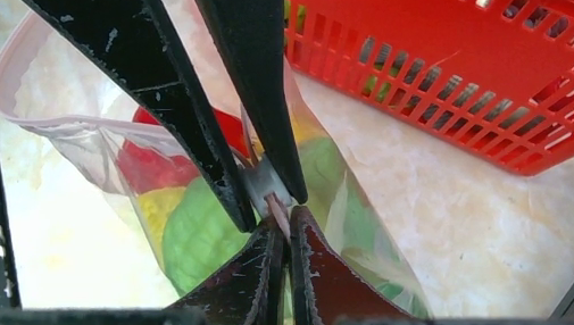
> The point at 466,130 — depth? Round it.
0.45 metres.
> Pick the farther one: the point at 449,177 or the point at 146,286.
The point at 449,177.
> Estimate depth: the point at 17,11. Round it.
0.51 metres.
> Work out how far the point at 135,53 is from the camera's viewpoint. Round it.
0.08 metres.
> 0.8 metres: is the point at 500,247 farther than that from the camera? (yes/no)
No.
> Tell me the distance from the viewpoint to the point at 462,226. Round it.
0.46 metres.
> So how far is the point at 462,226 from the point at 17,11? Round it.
0.49 metres.
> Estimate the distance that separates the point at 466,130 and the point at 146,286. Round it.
0.31 metres.
